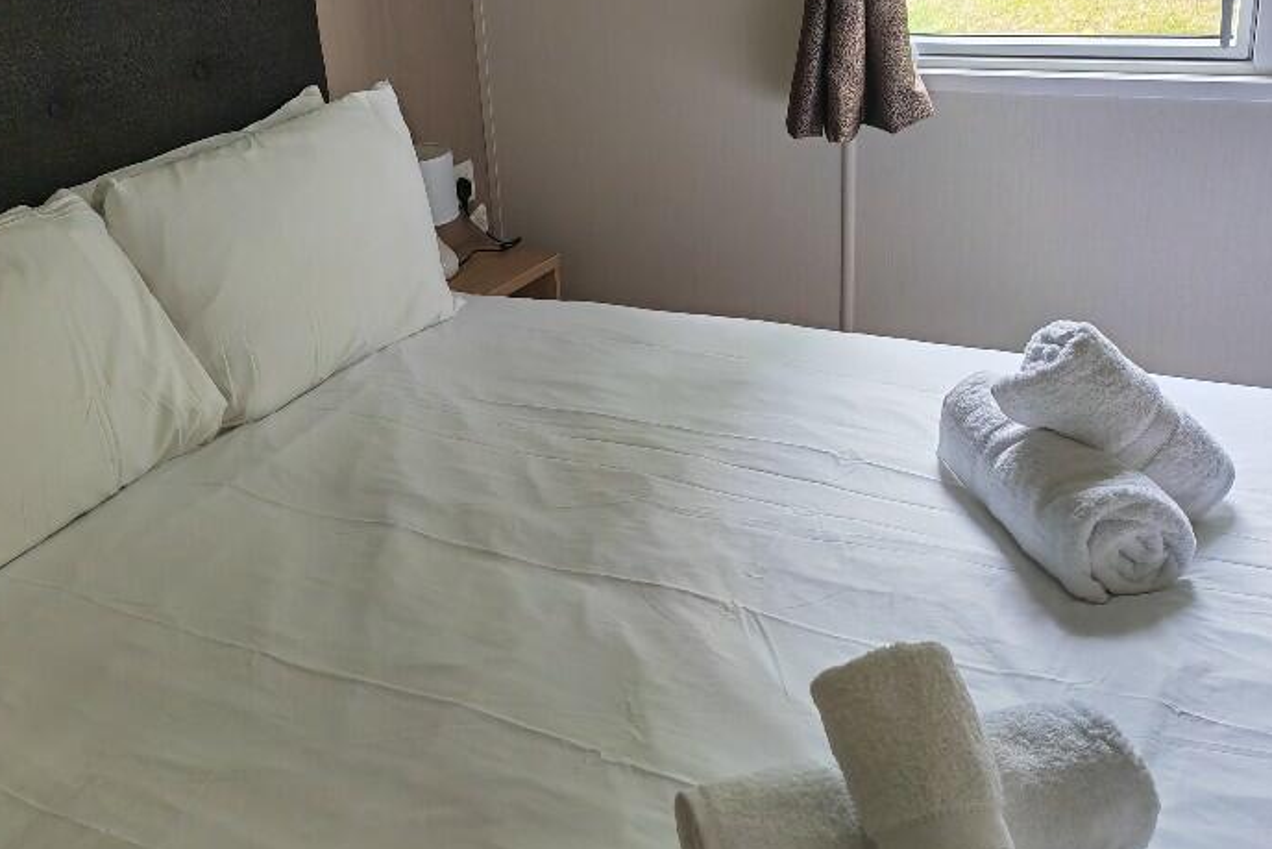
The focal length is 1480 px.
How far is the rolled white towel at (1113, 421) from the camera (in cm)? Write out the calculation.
Edges: (1024, 347), (1221, 504)
Actual span ~ 28.5 cm
Span in the image = sqrt((1221 - 1024)**2 + (504 - 347)**2) = 252 px
Distance = focal length * actual span / span in the image = 1480 * 28.5 / 252 = 167.4 cm
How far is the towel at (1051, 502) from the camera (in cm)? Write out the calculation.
Edges: (948, 392), (1167, 587)
Actual span ~ 34.0 cm
Span in the image = sqrt((1167 - 948)**2 + (587 - 392)**2) = 293 px
Distance = focal length * actual span / span in the image = 1480 * 34.0 / 293 = 171.7 cm
